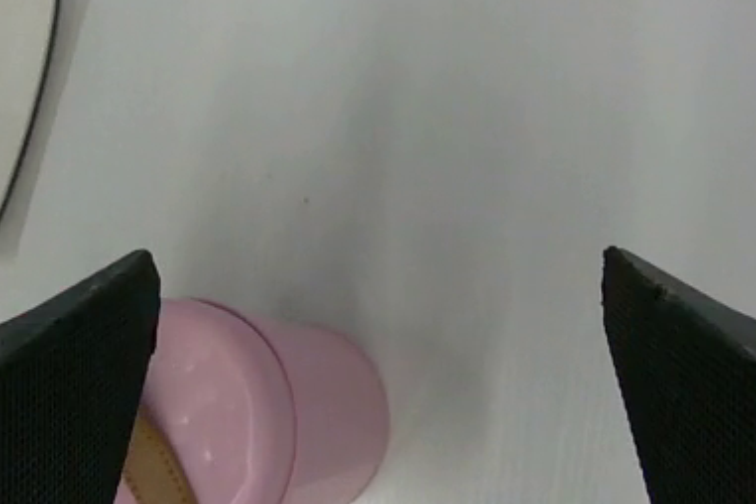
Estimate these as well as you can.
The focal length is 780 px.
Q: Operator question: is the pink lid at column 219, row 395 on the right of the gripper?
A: No
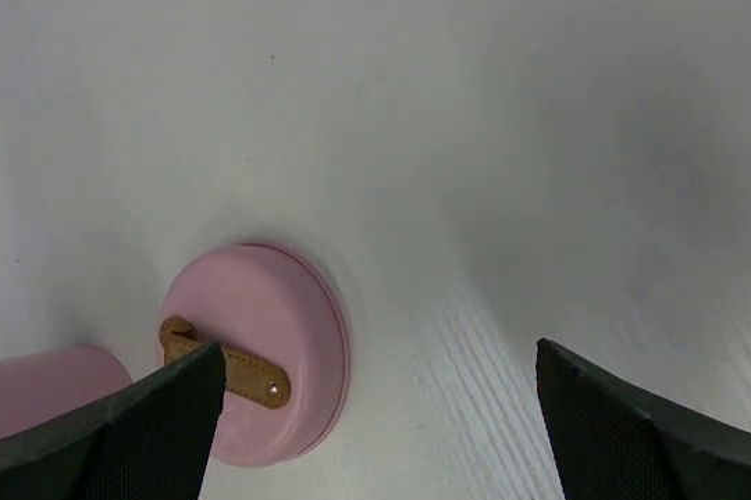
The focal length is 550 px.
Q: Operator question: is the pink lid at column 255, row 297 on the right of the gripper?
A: No
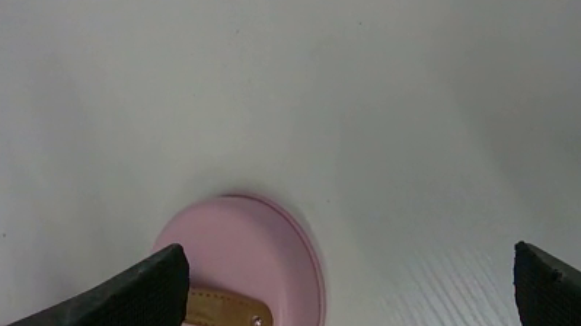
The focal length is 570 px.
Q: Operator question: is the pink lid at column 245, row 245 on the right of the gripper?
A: No
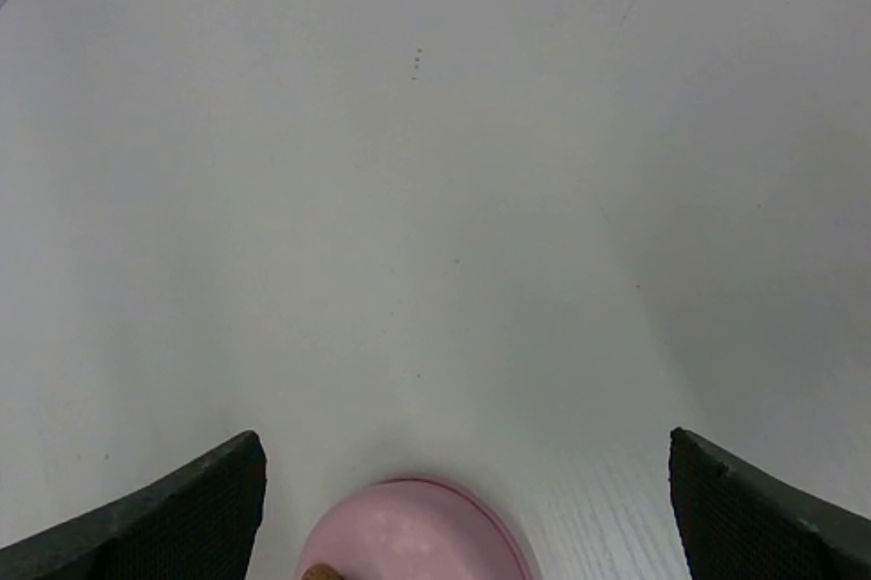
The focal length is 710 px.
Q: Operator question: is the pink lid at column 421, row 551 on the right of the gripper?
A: No
